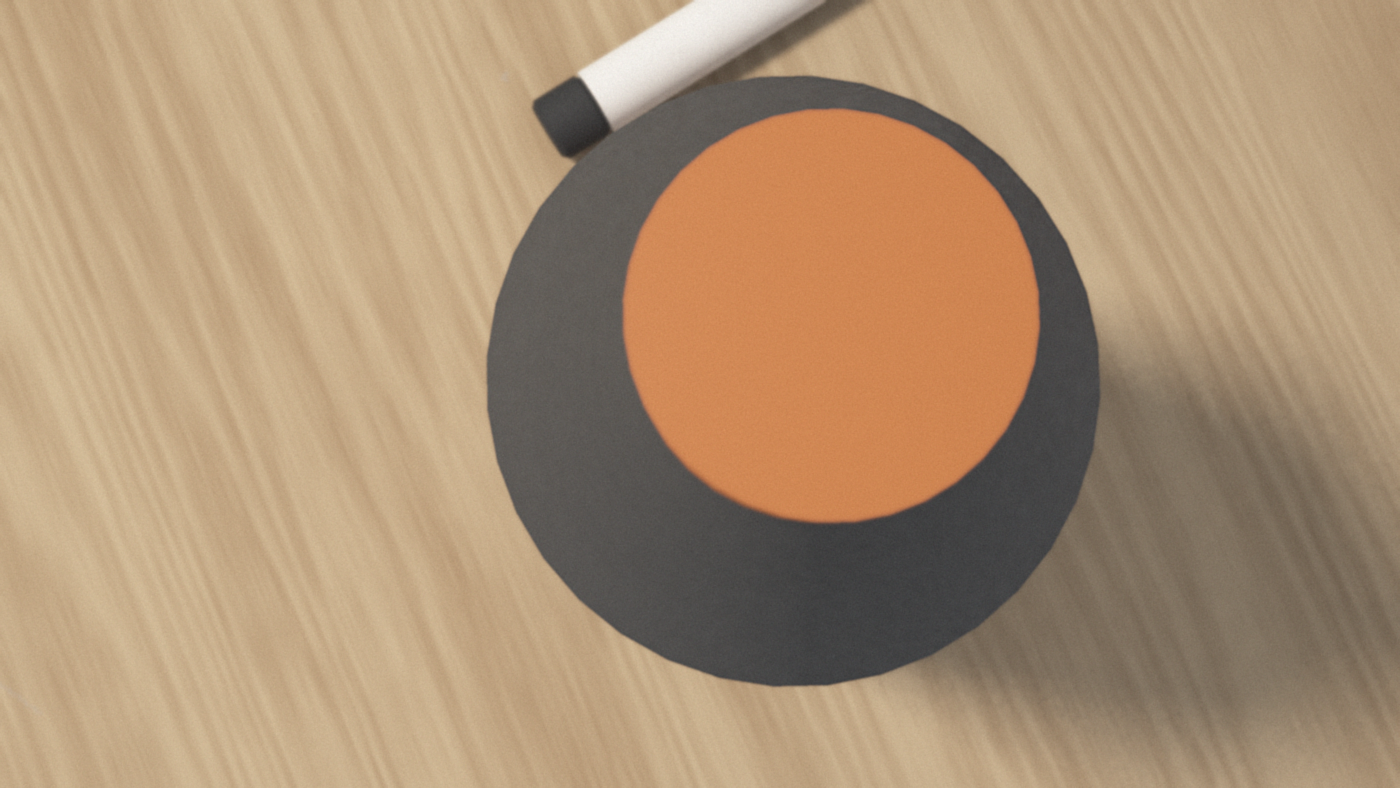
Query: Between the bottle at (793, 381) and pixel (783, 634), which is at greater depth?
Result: pixel (783, 634)
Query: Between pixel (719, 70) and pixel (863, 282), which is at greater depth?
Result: pixel (719, 70)
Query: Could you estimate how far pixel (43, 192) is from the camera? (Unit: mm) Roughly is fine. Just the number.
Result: 289
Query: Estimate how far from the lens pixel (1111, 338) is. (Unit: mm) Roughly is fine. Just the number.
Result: 287
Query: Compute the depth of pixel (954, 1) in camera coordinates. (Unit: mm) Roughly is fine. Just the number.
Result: 292
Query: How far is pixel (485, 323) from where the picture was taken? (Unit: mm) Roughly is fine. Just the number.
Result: 287
